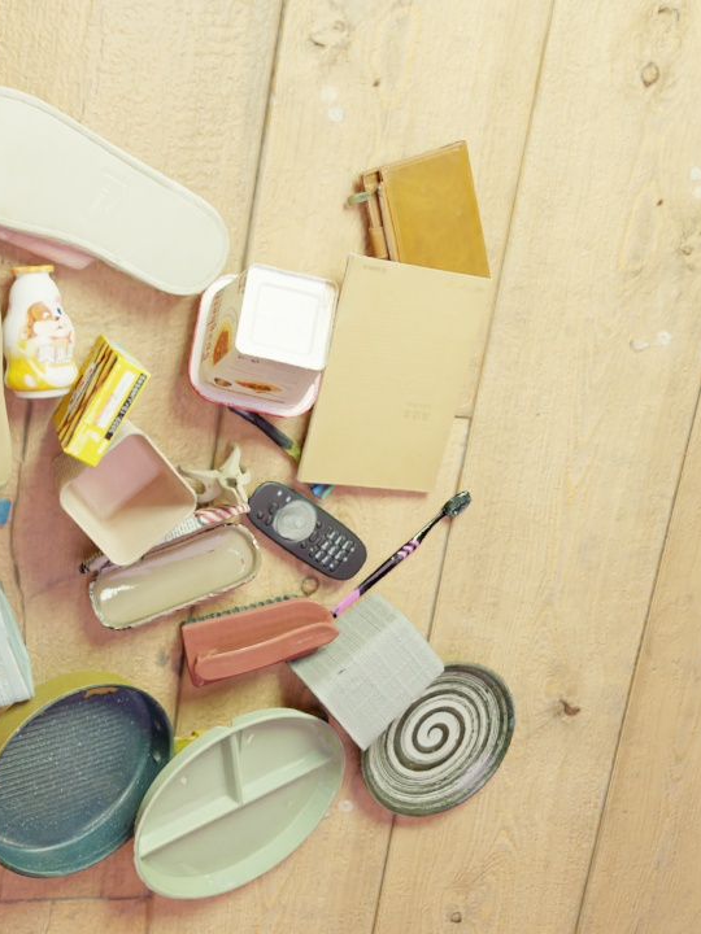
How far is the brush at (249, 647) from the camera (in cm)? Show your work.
Edge pixels: (184, 657), (334, 620)
True span parallel to the image plane ≈ 14.6 cm
Span in pixels = √((334 − 184)² + (657 − 620)²) = 154 px
Focal length ≈ 1190 px
Depth = focal length × true span ÷ span in pixels = 1190 × 14.6 ÷ 154 = 112.8 cm
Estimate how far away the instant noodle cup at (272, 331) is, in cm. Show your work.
Edge pixels: (277, 268), (247, 409)
True span parallel to the image plane ≈ 12.1 cm
Span in pixels = √((277 − 247)² + (409 − 268)²) = 144 px
Depth = focal length × true span ÷ span in pixels = 1190 × 12.1 ÷ 144 = 100.0 cm
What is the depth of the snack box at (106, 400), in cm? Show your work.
Edge pixels: (126, 351), (66, 455)
True span parallel to the image plane ≈ 9.9 cm
Span in pixels = √((126 − 66)² + (455 − 351)²) = 120 px
Depth = focal length × true span ÷ span in pixels = 1190 × 9.9 ÷ 120 = 98.2 cm
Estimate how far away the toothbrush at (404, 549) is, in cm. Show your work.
Edge pixels: (330, 612), (470, 493)
True span parallel to the image plane ≈ 17.9 cm
Span in pixels = √((470 − 330)² + (612 − 493)²) = 184 px
Depth = focal length × true span ÷ span in pixels = 1190 × 17.9 ÷ 184 = 115.8 cm
